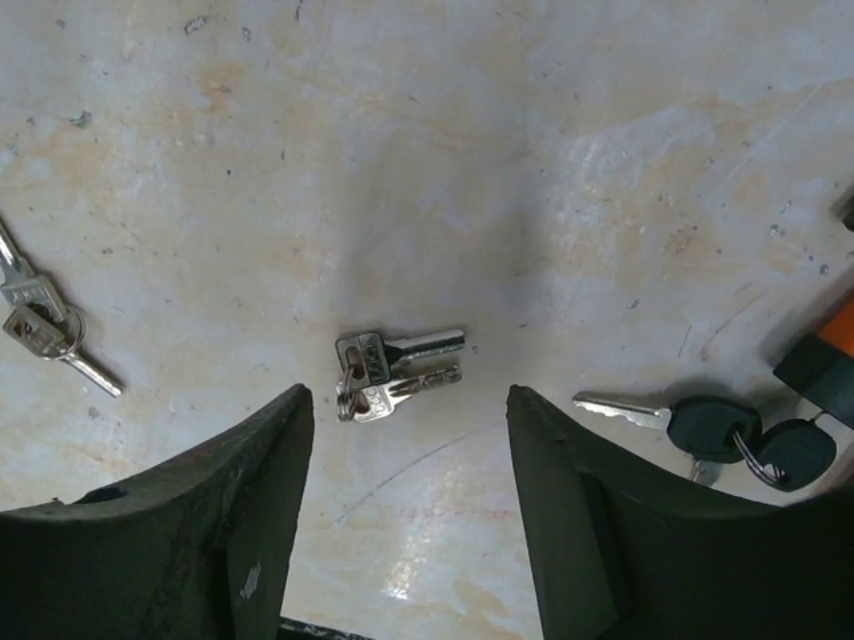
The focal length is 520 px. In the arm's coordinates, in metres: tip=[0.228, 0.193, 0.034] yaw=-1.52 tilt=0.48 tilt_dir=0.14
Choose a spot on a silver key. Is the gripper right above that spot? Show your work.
Silver key: pixel (378, 403)
Going straight down, the gripper lands at: (417, 361)
Gap right in the image: about -0.014 m
Gap up in the image: about -0.017 m
Image right, in the arm's axes = (cos(yaw), sin(yaw)) = (cos(-1.52), sin(-1.52)) = (0.051, -0.999)
Image up, in the arm's axes = (-sin(yaw), cos(yaw)) = (0.999, 0.051)
Move = gap right * image right + gap up * image up = -0.014 * (0.051, -0.999) + (-0.017) * (0.999, 0.051) = (-0.018, 0.013) m
New position = tip + move = (0.228, 0.193) + (-0.018, 0.013) = (0.210, 0.206) m
Length of the move = sqrt((-0.018)^2 + 0.013^2) = 0.022 m
Lined up (within 0.02 m)? 0.022 >= 0.02, so no
